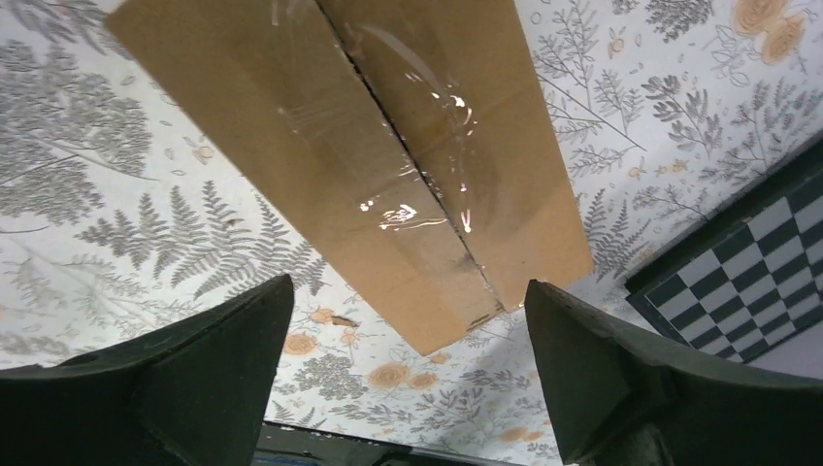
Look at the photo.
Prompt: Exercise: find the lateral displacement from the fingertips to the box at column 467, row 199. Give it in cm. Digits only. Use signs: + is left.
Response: -2.2

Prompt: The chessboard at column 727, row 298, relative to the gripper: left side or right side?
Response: right

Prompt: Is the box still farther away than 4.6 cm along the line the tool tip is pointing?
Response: No

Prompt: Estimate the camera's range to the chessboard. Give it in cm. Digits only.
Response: 44.2

